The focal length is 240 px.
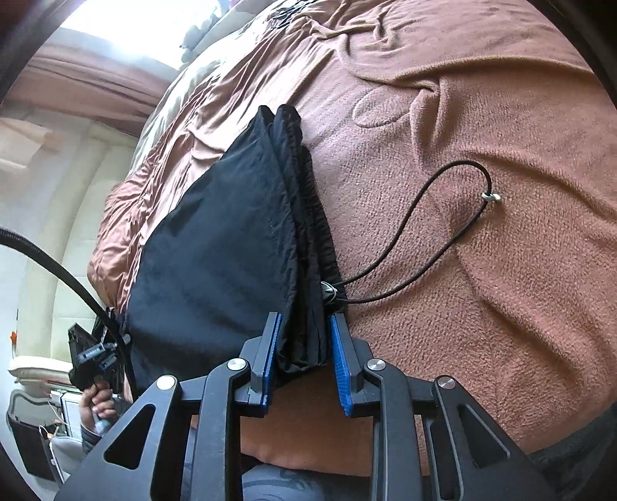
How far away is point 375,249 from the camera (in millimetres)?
151

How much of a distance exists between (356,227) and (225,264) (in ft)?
0.34

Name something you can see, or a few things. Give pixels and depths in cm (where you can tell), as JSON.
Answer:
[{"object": "black drawstring", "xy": [457, 238], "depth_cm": 11.7}, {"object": "gathered waistband", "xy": [309, 216], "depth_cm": 16.5}, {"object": "black cable", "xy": [58, 266]}, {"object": "blanket", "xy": [482, 270], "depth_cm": 10.5}, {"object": "pants", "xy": [216, 247], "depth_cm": 19.5}]

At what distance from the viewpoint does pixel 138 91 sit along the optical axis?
42.14 inches

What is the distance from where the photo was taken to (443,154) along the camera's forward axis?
12.8cm

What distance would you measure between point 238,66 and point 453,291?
0.52 metres

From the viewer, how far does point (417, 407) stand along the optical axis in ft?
0.20

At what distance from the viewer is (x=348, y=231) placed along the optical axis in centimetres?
16.6

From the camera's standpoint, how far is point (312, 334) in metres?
0.13

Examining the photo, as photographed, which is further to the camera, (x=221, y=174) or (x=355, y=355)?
(x=221, y=174)

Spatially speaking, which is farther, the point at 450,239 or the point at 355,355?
the point at 450,239

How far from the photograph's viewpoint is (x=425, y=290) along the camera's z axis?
0.13 m

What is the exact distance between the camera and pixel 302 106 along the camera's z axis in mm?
229

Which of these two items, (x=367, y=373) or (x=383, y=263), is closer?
(x=367, y=373)

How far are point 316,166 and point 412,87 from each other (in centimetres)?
10.8

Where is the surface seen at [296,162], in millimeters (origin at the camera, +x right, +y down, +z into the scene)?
(-8, -77, 180)

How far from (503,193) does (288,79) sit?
11.36 inches

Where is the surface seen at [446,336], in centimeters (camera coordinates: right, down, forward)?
(7.7, 4.2, 11.4)
